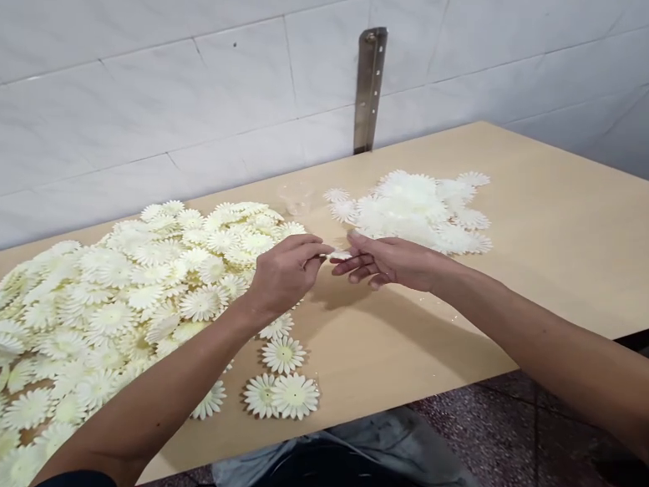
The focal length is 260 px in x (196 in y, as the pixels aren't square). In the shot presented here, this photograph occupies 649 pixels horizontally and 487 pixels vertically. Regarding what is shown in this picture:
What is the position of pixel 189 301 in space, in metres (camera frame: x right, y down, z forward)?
(-0.197, 0.114, 0.351)

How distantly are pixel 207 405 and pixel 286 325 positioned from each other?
0.527 feet

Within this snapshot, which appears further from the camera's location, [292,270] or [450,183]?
[450,183]

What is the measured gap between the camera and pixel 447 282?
0.316m

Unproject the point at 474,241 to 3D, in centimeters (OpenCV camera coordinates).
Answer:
(24.0, -0.4, 48.5)

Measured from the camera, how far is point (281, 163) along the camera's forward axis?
65.5 centimetres

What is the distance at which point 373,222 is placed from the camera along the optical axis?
0.487 meters

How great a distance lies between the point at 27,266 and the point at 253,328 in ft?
1.934

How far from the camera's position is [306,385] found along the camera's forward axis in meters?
0.326

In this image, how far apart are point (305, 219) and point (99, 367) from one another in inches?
18.31

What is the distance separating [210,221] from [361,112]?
1.560 ft

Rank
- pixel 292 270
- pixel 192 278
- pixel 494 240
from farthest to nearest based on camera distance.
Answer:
pixel 494 240, pixel 192 278, pixel 292 270

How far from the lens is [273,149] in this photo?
0.605 m

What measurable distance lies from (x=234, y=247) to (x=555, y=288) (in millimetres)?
484

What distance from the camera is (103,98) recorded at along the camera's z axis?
36.6 centimetres

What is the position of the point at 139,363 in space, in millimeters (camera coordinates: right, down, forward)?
(-265, 231, 334)

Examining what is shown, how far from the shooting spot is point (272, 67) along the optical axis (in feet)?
1.481

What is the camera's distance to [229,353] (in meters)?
0.275

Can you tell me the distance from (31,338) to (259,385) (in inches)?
14.29

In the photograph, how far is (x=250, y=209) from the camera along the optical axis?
50.0cm

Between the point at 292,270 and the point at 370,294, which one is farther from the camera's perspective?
the point at 370,294

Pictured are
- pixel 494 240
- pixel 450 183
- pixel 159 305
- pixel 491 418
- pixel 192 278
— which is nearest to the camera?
pixel 159 305

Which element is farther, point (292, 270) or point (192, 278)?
point (192, 278)
